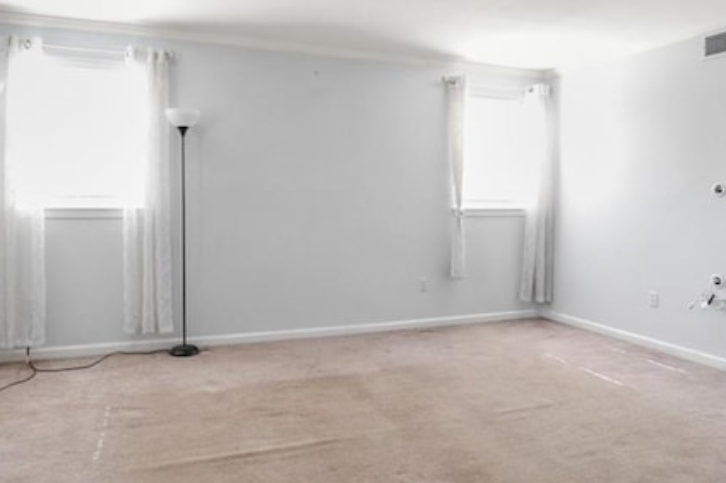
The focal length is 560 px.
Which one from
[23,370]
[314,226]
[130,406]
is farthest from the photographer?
[314,226]

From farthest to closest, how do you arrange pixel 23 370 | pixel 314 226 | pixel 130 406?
pixel 314 226, pixel 23 370, pixel 130 406

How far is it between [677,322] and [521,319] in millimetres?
1475

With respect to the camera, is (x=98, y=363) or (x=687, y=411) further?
(x=98, y=363)

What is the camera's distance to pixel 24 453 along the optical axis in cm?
258

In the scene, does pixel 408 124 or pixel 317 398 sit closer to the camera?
pixel 317 398

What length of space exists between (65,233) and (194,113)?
1317 millimetres

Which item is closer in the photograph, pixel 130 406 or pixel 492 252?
pixel 130 406

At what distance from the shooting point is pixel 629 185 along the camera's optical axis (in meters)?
4.88

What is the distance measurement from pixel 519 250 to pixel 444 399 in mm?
2646

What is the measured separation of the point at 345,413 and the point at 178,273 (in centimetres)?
195

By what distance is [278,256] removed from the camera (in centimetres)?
470

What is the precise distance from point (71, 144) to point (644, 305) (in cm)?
476

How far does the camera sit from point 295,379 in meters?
3.76

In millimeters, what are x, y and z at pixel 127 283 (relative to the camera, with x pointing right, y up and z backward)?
(-1798, -318, -4160)

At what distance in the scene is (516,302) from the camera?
225 inches

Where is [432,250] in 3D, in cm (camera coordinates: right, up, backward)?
(65, -9, -529)

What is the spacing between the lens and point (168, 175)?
4.27 meters

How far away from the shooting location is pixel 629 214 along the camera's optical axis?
4.89 m

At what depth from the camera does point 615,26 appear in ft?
13.6

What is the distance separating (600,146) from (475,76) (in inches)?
52.4

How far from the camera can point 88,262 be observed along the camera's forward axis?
13.5ft

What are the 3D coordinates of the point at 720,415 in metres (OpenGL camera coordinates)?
(2.03, -0.99, -3.31)
